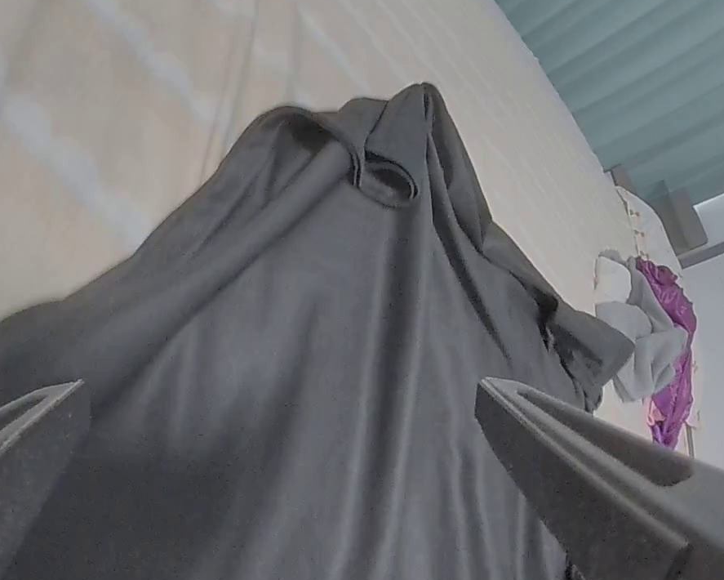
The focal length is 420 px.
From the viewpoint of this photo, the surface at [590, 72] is 139.6 centimeters away.
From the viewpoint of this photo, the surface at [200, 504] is 14.0 centimeters away.
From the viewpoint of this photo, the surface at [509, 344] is 34.9 centimeters away.
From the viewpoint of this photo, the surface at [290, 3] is 25.6 centimeters away.
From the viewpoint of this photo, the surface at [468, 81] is 50.8 centimeters away.
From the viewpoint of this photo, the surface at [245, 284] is 17.6 centimeters away.
